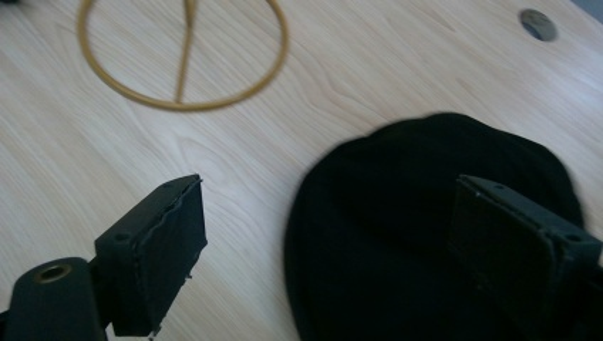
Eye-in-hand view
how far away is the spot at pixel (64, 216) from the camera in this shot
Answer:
18.0 cm
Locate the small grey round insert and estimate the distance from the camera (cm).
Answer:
(538, 23), 35.5 cm
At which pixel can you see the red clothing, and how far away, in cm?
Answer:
not found
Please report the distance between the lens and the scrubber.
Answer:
not in view
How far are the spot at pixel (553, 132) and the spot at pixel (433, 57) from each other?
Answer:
13.5 cm
